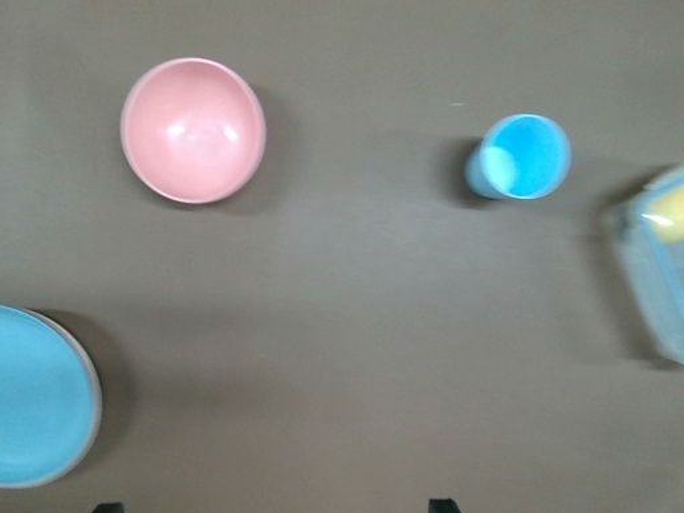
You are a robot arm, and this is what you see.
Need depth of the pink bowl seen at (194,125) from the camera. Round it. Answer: 53 cm
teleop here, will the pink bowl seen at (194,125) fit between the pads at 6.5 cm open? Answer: no
